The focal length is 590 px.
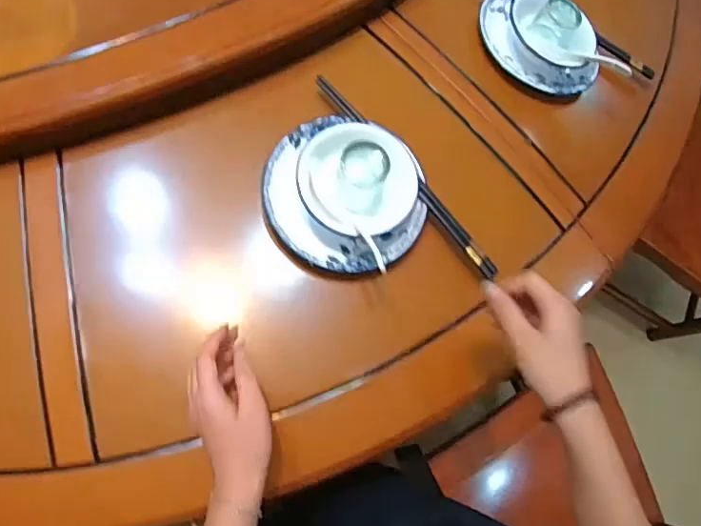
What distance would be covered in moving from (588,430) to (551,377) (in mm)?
47

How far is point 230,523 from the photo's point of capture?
15.66 inches

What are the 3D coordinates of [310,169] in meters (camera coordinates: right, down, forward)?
(-0.037, -0.088, 0.545)

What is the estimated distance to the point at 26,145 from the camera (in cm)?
53.9

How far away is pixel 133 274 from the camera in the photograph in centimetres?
274.3

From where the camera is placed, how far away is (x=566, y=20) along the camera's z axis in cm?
60.6

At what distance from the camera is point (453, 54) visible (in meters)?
0.667

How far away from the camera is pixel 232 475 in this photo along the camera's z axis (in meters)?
0.410

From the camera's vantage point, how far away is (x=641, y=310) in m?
1.395

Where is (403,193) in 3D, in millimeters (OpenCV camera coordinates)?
(50, -64, 545)

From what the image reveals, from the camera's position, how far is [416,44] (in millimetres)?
655

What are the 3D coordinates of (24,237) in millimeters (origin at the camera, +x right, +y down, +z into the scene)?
(-329, -30, 528)

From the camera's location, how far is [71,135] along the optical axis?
0.552 metres
